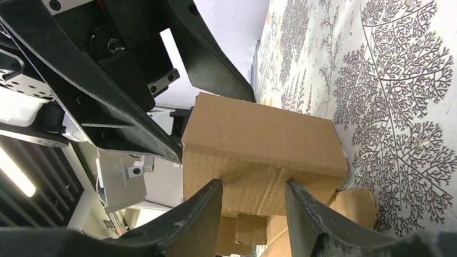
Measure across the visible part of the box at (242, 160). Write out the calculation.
Real size ≈ 8.7 cm
Opposite edges: (183, 147), (340, 182)
Size in the image = sqrt((340 - 183)^2 + (182 - 147)^2) = 161 px
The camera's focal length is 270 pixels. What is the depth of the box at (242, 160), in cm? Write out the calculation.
Depth = focal length * real size / size in the image = 270 * 8.7 / 161 = 14.6 cm
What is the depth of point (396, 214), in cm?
10.8
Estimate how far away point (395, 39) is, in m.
0.12
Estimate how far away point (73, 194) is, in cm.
396.0
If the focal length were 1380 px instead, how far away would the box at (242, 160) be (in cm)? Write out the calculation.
Depth = focal length * real size / size in the image = 1380 * 8.7 / 161 = 74.6 cm
